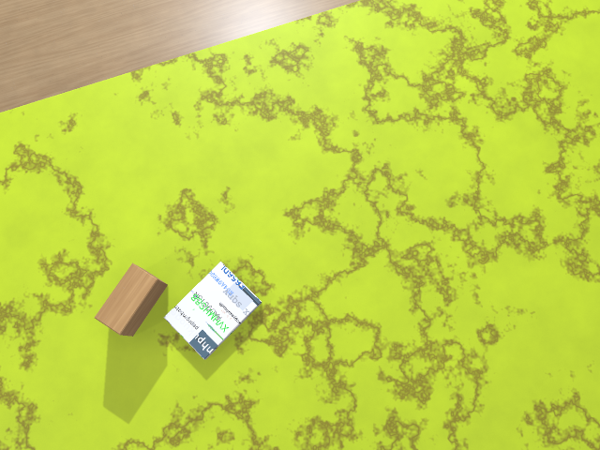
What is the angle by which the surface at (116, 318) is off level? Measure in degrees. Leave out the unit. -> 0
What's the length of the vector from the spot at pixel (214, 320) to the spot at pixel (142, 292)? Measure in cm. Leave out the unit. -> 8.3
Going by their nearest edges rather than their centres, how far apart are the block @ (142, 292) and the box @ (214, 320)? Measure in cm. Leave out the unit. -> 1.9
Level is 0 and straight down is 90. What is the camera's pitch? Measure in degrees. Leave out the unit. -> 77
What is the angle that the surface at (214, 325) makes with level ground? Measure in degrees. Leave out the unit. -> 0
